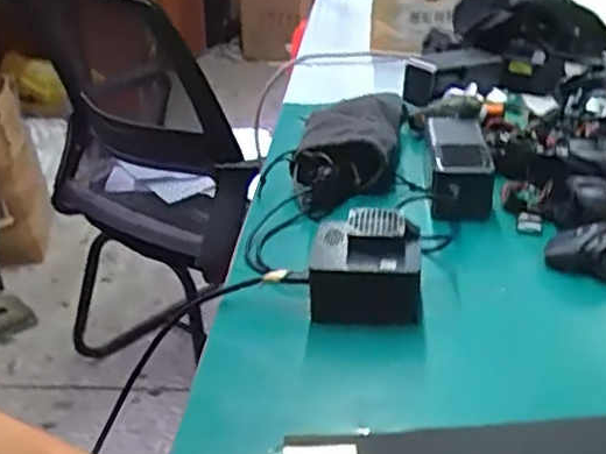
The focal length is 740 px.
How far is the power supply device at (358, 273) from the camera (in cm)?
53.3
